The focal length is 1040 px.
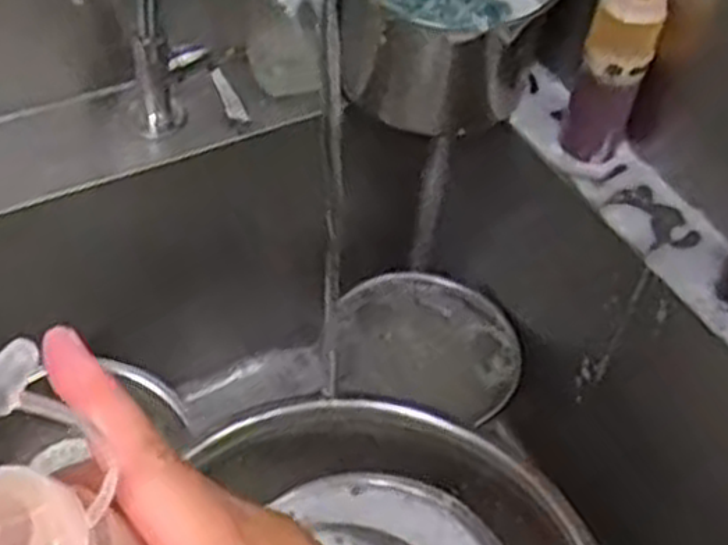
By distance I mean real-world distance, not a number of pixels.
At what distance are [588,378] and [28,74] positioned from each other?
0.515m

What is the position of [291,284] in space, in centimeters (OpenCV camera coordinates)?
(-7.2, 1.2, 103.0)

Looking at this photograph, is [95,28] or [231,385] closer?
[95,28]

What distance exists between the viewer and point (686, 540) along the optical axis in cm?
84.1

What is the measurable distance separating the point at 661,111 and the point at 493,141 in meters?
0.148

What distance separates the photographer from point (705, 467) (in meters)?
0.791

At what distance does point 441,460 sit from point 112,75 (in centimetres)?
40.3

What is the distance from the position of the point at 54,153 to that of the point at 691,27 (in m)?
0.486

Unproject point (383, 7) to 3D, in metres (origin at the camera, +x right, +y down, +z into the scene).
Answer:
(0.014, -0.197, 0.773)

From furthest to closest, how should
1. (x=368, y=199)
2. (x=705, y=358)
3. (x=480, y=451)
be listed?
(x=368, y=199), (x=480, y=451), (x=705, y=358)

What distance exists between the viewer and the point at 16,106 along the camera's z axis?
79.6 cm

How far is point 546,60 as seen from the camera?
883mm

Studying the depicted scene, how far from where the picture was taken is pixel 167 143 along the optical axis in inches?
32.23

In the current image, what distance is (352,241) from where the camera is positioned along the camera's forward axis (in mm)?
1025

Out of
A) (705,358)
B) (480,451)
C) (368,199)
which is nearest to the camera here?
(705,358)

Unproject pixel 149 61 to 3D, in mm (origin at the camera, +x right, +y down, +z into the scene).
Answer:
(-157, -154, 757)

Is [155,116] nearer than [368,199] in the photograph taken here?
Yes

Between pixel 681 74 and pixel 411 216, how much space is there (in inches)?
12.68

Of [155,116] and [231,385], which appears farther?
[231,385]

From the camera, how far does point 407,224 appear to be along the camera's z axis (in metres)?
1.004

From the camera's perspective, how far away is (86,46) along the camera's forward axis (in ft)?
2.614

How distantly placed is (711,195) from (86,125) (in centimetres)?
48.3

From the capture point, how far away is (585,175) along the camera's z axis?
2.657 feet
